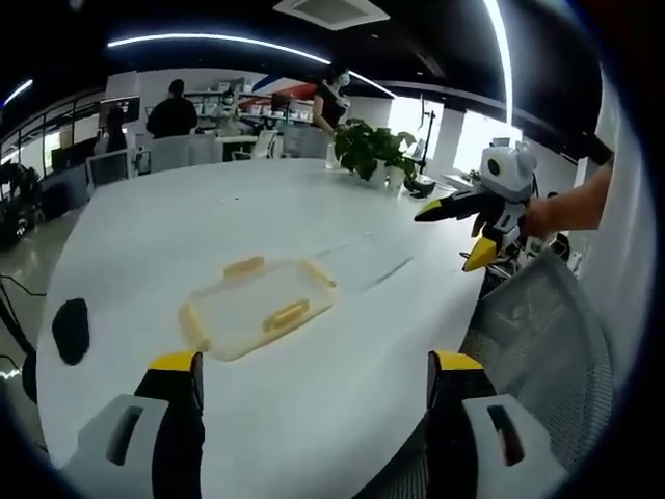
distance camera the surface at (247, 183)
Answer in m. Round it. 0.69
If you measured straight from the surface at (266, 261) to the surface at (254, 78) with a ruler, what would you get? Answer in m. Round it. 5.63
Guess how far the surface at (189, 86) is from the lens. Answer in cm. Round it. 304
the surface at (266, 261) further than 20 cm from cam yes
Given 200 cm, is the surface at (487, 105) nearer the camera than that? no
